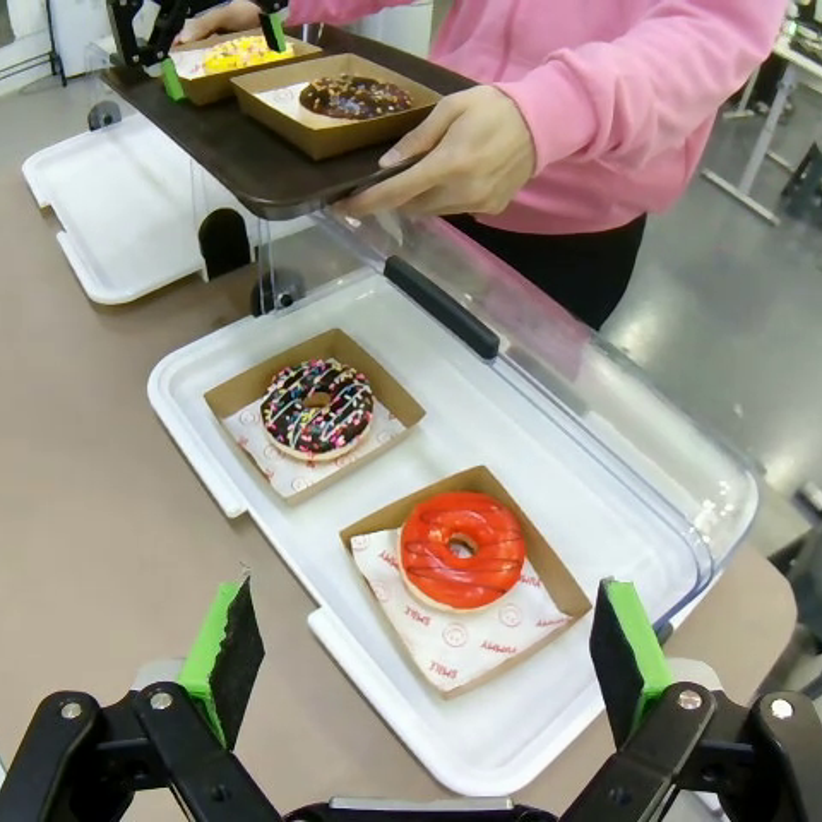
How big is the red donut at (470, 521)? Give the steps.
Real size ≈ 8.9 cm
Edges: (401, 551), (524, 551)
Size in pixels = 524 - 401 = 123 px
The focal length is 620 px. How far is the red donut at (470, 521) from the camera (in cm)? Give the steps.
Depth = focal length * real size / size in pixels = 620 * 8.9 / 123 = 44.9 cm
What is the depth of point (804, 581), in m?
1.035
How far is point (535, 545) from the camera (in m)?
0.453
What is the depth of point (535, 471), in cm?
51.7
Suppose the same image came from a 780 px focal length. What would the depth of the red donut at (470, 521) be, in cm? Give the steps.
Depth = focal length * real size / size in pixels = 780 * 8.9 / 123 = 56.4 cm
